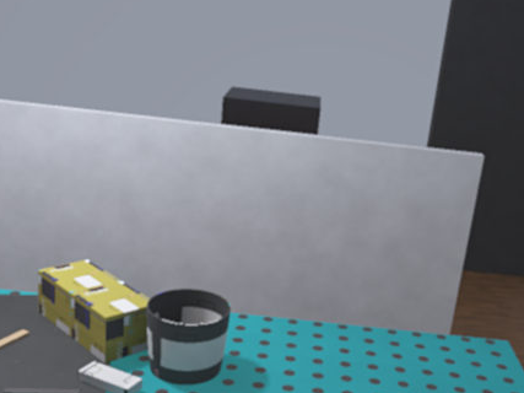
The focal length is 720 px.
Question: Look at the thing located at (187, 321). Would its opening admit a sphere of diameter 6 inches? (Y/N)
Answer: N

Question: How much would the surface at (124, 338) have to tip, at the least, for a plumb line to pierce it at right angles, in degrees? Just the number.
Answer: 90

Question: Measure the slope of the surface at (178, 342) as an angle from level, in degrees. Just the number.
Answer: 86

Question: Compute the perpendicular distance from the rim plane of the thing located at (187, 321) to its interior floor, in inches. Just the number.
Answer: 3

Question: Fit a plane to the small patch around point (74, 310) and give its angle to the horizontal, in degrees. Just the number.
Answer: 90

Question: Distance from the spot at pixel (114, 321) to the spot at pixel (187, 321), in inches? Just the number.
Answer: 3

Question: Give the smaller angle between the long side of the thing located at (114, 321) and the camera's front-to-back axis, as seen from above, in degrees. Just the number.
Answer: 44

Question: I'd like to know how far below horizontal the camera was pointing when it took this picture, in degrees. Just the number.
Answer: 16

